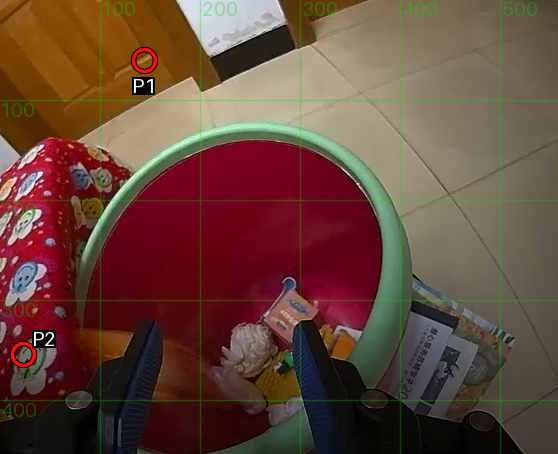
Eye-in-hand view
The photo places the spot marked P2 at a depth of 17.1 cm.
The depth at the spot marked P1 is 146.8 cm.
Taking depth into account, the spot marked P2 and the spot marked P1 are 160.6 cm apart.
